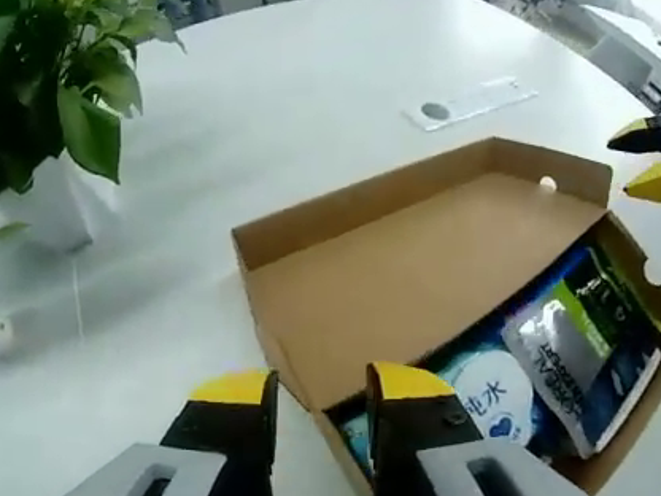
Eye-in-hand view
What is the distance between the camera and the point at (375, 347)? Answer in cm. Roughly 18.4cm from the viewpoint.
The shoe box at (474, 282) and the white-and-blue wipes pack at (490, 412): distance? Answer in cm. About 8.6cm, straight-line.
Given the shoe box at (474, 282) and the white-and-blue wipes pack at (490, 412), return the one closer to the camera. It looks like the white-and-blue wipes pack is nearer.
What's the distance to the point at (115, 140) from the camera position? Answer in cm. That's 17.9cm.
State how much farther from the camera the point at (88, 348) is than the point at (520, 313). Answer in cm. The point at (88, 348) sits 4.1cm further back.
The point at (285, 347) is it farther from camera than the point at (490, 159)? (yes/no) no
